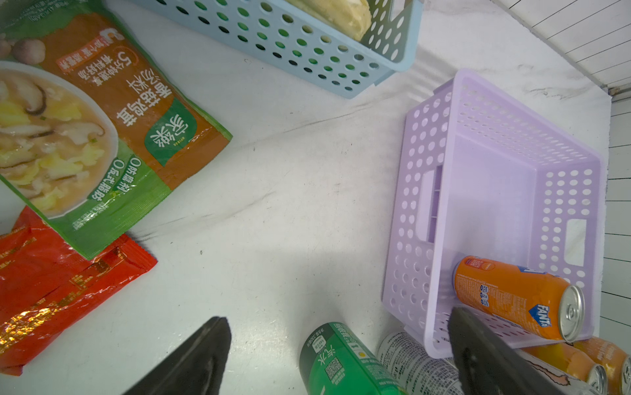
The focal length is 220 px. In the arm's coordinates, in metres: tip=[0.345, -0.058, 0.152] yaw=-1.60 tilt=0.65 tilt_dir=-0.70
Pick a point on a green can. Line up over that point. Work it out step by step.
Green can: pixel (340, 368)
Where the gripper would land: (268, 257)
Error right in the picture ~ 0.046 m
Error up in the picture ~ -0.076 m
Picture right, in the arm's axes = (cos(yaw), sin(yaw)) = (cos(-1.60), sin(-1.60)) = (-0.029, -1.000)
Picture up, in the arm's axes = (-sin(yaw), cos(yaw)) = (1.000, -0.029)
Move = error right * picture right + error up * picture up = 0.046 * (-0.029, -1.000) + (-0.076) * (1.000, -0.029) = (-0.077, -0.044) m
Goal = tip + move = (0.345, -0.058) + (-0.077, -0.044) = (0.268, -0.102) m
Distance to move = sqrt((-0.077)**2 + (-0.044)**2) = 0.089 m
Lined up already (within 0.02 m)? 0.089 >= 0.02, so no
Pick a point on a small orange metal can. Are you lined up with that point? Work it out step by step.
Small orange metal can: pixel (562, 355)
Where the gripper would land: (268, 257)
Error right in the picture ~ 0.335 m
Error up in the picture ~ -0.126 m
Picture right, in the arm's axes = (cos(yaw), sin(yaw)) = (cos(-1.60), sin(-1.60)) = (-0.029, -1.000)
Picture up, in the arm's axes = (-sin(yaw), cos(yaw)) = (1.000, -0.029)
Move = error right * picture right + error up * picture up = 0.335 * (-0.029, -1.000) + (-0.126) * (1.000, -0.029) = (-0.136, -0.331) m
Goal = tip + move = (0.345, -0.058) + (-0.136, -0.331) = (0.209, -0.389) m
Distance to move = sqrt((-0.136)**2 + (-0.331)**2) = 0.358 m
Lined up (within 0.02 m)? 0.358 >= 0.02, so no
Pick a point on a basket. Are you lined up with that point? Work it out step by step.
Basket: pixel (500, 191)
Where the gripper would land: (268, 257)
Error right in the picture ~ 0.372 m
Error up in the picture ~ 0.067 m
Picture right, in the arm's axes = (cos(yaw), sin(yaw)) = (cos(-1.60), sin(-1.60)) = (-0.029, -1.000)
Picture up, in the arm's axes = (-sin(yaw), cos(yaw)) = (1.000, -0.029)
Move = error right * picture right + error up * picture up = 0.372 * (-0.029, -1.000) + 0.067 * (1.000, -0.029) = (0.056, -0.374) m
Goal = tip + move = (0.345, -0.058) + (0.056, -0.374) = (0.401, -0.432) m
Distance to move = sqrt(0.056**2 + (-0.374)**2) = 0.378 m
Lined up (within 0.02 m)? 0.378 >= 0.02, so no
